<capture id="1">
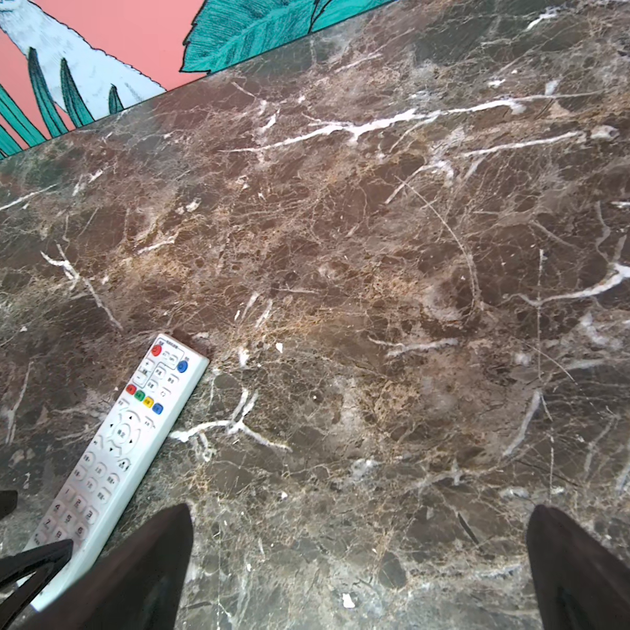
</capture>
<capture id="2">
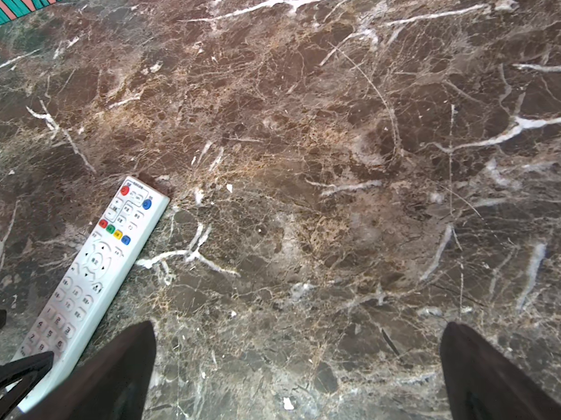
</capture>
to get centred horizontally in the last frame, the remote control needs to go right.
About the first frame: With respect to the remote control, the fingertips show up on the right side of the frame.
